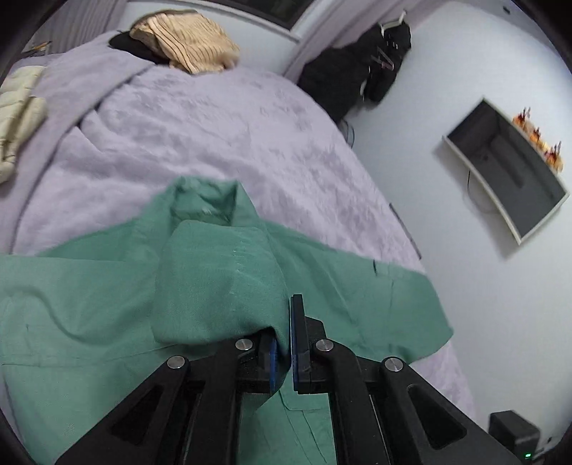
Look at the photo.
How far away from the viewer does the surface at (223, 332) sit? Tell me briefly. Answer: Estimated at 3.6 inches.
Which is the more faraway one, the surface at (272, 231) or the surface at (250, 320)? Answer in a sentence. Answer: The surface at (272, 231) is deeper.
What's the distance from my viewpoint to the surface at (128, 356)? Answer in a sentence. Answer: I'd say 6.3 inches.
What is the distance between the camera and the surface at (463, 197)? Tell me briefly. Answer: 35.0 inches or so.
